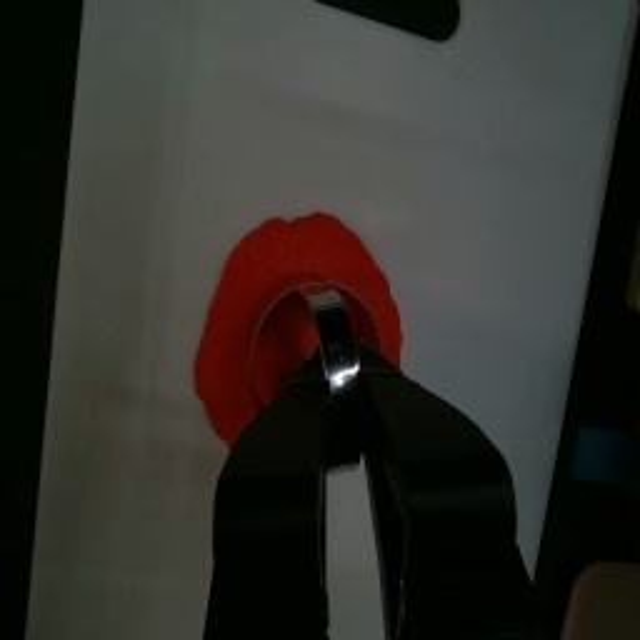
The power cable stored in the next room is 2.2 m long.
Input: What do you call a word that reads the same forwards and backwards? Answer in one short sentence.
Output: It is called a palindrome.
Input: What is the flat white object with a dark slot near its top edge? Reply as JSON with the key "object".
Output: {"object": "cutting board"}
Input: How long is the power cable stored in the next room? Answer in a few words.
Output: 2.2 m long
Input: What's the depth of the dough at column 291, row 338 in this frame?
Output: 19.8 cm
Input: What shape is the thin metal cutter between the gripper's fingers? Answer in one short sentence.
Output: It is a round ring.
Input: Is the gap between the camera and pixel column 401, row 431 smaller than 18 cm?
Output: yep
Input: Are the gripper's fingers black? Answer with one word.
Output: Yes
